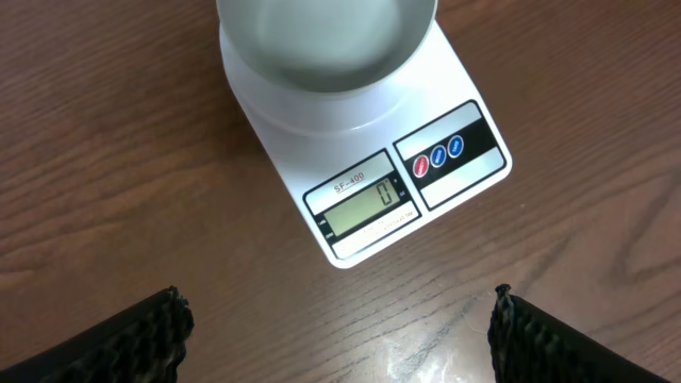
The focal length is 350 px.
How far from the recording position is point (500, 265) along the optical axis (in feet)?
0.853

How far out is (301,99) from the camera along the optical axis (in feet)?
0.701

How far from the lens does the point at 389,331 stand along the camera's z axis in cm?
25.6

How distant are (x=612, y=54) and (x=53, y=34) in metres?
0.440

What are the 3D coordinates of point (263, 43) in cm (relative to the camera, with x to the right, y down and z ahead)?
(-5.1, -9.6, 22.1)

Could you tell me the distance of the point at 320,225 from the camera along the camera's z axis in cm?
24.1

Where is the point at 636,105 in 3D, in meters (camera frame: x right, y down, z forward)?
(0.231, -0.068, 0.269)

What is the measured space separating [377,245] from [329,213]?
4.1 cm

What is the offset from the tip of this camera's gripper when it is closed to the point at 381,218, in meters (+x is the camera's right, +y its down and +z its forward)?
(0.028, -0.015, 0.149)

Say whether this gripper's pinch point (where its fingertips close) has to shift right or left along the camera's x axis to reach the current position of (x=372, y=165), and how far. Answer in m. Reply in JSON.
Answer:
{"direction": "right", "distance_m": 0.022}

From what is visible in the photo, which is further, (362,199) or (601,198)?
(601,198)

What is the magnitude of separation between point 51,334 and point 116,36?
230 mm

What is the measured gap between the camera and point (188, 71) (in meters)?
0.266

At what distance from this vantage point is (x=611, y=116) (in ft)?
0.881

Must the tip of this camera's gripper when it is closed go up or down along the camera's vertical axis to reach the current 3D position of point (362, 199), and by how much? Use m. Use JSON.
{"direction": "up", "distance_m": 0.028}

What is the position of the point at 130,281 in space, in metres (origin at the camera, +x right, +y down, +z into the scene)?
(-0.159, 0.067, 0.256)

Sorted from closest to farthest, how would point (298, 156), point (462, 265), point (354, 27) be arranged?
point (354, 27) → point (298, 156) → point (462, 265)

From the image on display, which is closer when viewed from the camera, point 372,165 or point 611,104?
point 372,165

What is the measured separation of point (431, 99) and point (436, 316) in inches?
6.27

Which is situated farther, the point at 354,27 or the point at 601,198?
the point at 601,198

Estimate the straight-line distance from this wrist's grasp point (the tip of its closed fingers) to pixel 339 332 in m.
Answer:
0.175

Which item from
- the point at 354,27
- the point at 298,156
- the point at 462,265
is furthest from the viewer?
the point at 462,265

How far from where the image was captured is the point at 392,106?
0.768 feet

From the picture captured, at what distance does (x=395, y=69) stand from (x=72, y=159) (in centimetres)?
25.0

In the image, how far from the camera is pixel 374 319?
256 mm

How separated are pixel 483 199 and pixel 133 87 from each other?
0.927 feet

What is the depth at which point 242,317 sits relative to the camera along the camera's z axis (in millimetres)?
255
